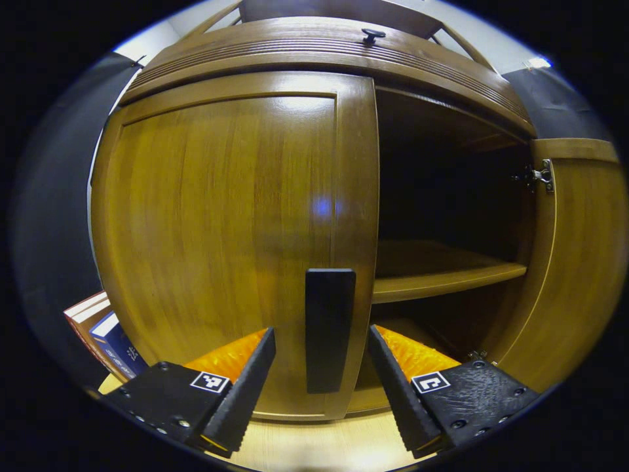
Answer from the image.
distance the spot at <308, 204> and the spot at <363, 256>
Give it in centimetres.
5.6
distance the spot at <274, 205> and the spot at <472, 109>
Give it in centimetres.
24.3
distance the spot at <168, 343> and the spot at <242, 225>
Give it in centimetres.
18.1
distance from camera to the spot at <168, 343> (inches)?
6.2
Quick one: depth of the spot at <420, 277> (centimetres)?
19.7
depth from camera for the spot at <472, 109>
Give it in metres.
0.141
